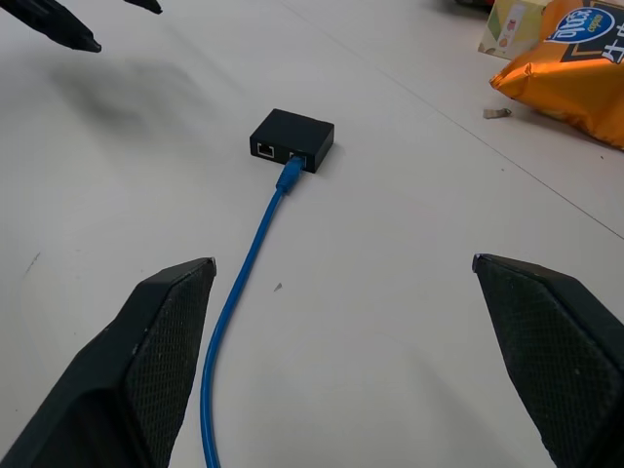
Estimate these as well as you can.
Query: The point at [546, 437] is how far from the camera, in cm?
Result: 7.2
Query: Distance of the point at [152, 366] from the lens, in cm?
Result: 6.4
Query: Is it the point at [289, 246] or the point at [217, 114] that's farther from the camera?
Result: point at [217, 114]
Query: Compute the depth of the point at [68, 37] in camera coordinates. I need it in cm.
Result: 27.7
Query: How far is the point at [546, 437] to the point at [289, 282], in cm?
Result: 16.6
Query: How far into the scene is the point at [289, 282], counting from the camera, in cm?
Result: 22.8
